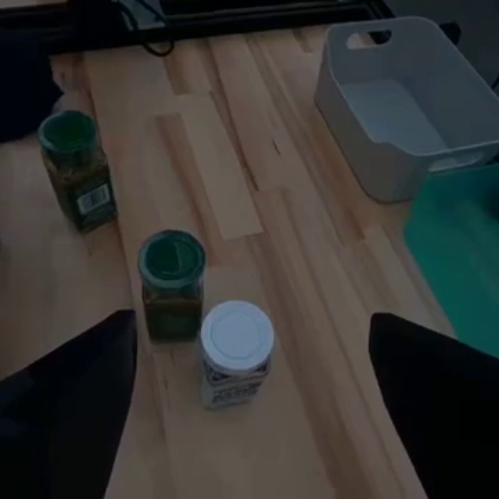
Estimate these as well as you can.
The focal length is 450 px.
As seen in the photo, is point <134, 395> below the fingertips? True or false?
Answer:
True.
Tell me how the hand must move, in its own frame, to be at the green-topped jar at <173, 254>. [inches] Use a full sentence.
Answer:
The fingertips will meet the green-topped jar at <173, 254> after a gripper-frame move of 1.6 inches to the left, 2.0 inches down and 7.2 inches forward.
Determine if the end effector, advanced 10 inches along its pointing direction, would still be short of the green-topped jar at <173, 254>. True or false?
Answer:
False
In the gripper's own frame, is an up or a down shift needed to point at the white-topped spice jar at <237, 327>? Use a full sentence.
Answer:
In the gripper's frame, pointing straight at the white-topped spice jar at <237, 327> requires the gripper to move down.
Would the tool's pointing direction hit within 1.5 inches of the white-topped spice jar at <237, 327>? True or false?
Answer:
False
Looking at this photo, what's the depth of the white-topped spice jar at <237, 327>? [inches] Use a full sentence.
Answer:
The estimated depth of the white-topped spice jar at <237, 327> from the camera is 10.8 inches.
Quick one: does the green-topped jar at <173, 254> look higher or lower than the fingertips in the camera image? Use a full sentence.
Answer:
In the camera image, the green-topped jar at <173, 254> appears higher than the fingertips.
